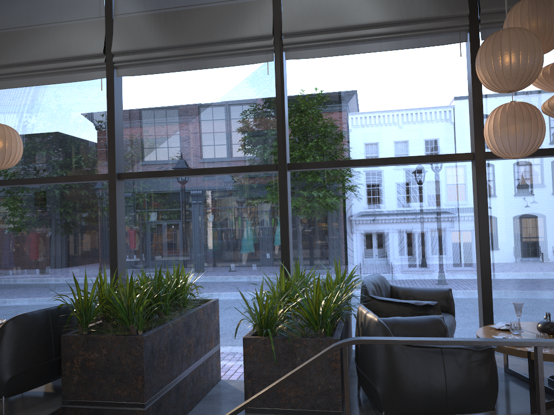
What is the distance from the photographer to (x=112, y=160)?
572 centimetres

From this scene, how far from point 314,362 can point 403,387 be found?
44.4 inches

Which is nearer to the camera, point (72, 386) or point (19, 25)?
point (72, 386)

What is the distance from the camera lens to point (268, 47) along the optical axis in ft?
17.7

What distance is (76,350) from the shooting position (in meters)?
3.73

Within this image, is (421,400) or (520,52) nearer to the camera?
(421,400)

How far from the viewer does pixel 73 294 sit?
378 centimetres

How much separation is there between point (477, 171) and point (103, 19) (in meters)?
4.67

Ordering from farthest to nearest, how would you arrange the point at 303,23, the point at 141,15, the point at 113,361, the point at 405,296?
the point at 141,15 → the point at 303,23 → the point at 405,296 → the point at 113,361

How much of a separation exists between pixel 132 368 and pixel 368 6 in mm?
4271

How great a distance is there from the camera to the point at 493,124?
3960 mm

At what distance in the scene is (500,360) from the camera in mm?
4526

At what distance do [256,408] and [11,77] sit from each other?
5.13 meters

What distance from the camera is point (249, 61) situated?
547 centimetres

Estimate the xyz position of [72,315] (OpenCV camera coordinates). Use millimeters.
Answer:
(-1679, 885, 3933)

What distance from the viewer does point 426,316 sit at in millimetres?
3813

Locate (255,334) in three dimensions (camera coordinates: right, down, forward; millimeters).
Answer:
(-163, 966, 3654)

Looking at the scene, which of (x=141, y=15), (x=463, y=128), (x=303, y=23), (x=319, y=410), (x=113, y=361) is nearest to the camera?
(x=319, y=410)

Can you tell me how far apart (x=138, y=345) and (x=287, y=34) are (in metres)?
3.61

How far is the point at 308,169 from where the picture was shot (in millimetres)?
5347

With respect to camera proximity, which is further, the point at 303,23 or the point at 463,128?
the point at 463,128

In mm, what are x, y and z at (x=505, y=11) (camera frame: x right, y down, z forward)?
(2341, -2013, 4924)

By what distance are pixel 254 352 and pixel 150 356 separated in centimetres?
87
